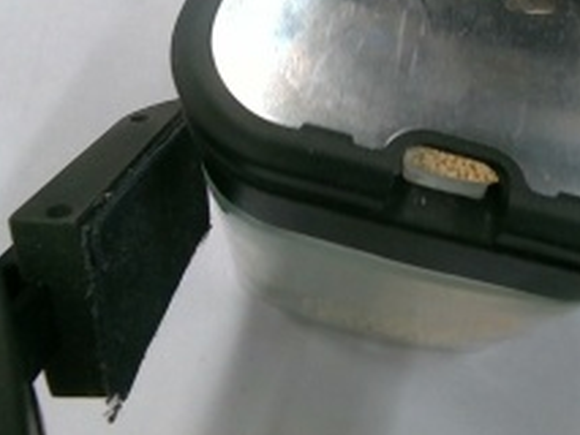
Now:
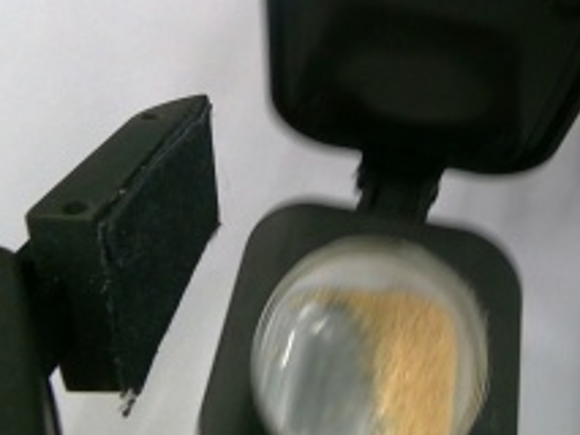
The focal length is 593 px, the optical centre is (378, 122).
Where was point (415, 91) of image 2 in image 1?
moved
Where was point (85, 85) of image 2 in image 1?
out of view
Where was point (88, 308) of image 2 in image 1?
on the gripper
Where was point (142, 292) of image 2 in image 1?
on the gripper
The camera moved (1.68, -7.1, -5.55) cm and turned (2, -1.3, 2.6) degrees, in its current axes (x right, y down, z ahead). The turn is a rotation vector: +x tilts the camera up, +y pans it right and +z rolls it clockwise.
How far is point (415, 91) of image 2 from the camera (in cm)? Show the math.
In image 1: it moved, so can't triangulate
Depth: about 13.9 cm
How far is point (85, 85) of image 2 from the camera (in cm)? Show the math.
In image 1: out of view, so can't triangulate
Depth: about 26.7 cm
